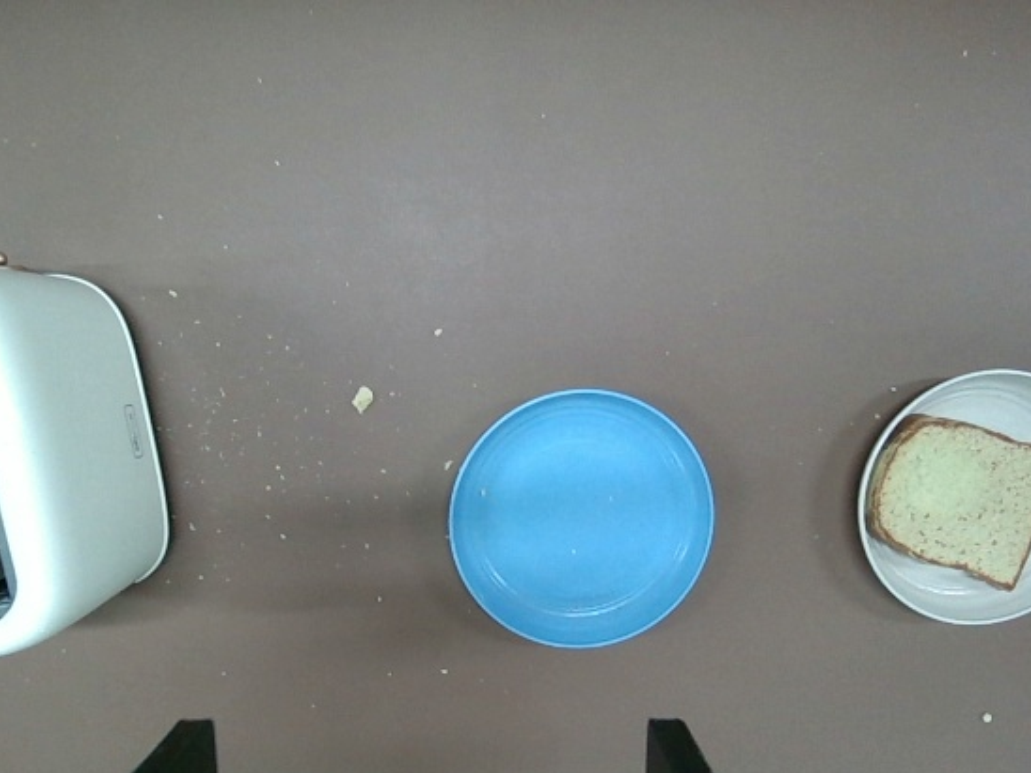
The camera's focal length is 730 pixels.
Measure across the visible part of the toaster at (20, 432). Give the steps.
True size ≈ 22.4 cm
Edges: (20, 269), (20, 649)
Apparent size = 649 − 269 = 380 px
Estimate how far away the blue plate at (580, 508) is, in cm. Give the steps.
True size ≈ 19.9 cm
Edges: (488, 612), (674, 426)
Apparent size = √((674 − 488)² + (612 − 426)²) = 263 px
Depth = focal length × true size ÷ apparent size = 730 × 19.9 ÷ 263 = 55.2 cm
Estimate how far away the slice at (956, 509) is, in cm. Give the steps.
True size ≈ 10.8 cm
Edges: (937, 563), (986, 429)
Apparent size = √((986 − 937)² + (563 − 429)²) = 143 px
Depth = focal length × true size ÷ apparent size = 730 × 10.8 ÷ 143 = 55.1 cm
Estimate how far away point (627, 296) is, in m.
0.54
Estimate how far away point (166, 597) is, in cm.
57.0
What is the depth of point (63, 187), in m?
0.52
